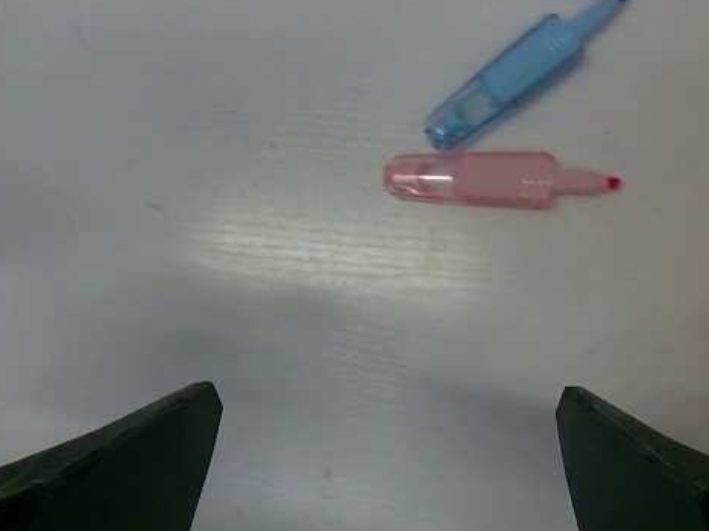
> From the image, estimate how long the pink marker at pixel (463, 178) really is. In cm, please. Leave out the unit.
11.5
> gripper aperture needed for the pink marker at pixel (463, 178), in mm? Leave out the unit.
25
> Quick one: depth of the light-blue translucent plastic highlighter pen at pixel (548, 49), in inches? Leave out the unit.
11.1
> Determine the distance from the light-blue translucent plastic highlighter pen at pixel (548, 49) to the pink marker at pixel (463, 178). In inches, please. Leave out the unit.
2.8
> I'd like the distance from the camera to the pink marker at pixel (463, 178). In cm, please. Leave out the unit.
29.3
